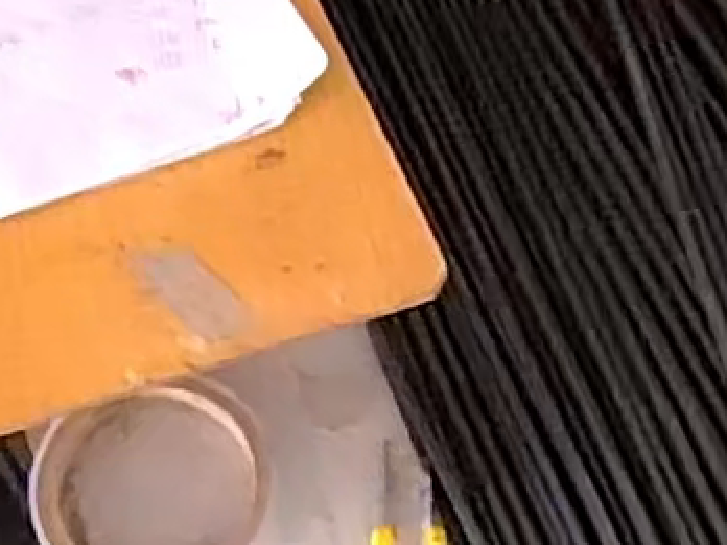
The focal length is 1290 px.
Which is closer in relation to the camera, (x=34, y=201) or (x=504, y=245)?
(x=34, y=201)

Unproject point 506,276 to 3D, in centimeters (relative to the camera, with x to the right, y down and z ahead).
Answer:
(6.1, 0.2, 55.2)

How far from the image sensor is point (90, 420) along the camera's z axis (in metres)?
0.529

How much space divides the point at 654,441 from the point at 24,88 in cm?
28.0

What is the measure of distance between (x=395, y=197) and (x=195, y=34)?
0.106m

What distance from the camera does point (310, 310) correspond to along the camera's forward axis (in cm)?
44.7

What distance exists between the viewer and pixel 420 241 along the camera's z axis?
1.515ft

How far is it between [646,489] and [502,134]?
0.178m

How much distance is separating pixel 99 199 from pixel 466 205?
17.7 cm

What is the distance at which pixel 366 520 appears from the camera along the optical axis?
0.527 meters

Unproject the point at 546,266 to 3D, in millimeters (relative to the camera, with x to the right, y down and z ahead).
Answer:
(79, -3, 556)

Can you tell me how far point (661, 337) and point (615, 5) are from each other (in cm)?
17.7

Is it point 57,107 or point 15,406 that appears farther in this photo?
point 57,107

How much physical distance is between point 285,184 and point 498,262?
124 millimetres

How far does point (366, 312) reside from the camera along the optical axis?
1.469ft

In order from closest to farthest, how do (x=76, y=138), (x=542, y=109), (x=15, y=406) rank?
(x=15, y=406) < (x=76, y=138) < (x=542, y=109)

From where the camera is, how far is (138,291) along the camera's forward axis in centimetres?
44.7

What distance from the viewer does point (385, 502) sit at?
53.2 centimetres

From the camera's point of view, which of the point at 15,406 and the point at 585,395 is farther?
the point at 585,395

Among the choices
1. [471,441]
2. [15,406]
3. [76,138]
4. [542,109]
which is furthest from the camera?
[542,109]

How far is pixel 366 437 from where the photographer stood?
1.786ft

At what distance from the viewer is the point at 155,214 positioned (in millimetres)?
463

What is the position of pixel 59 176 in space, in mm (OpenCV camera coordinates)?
(-110, -35, 465)
